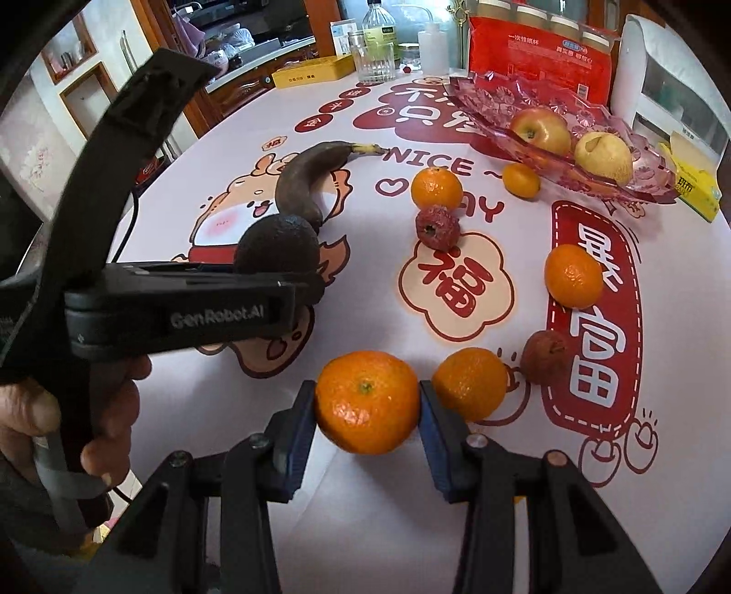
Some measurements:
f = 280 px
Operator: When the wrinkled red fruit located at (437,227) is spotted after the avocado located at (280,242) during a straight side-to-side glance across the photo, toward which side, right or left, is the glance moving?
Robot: Right.
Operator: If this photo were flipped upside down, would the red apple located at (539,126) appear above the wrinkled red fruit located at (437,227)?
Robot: No.
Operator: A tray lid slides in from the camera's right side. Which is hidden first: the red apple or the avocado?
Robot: The red apple.
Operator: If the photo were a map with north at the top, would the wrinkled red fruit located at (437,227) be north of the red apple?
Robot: No.
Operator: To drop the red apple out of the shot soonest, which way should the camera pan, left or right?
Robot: Left.
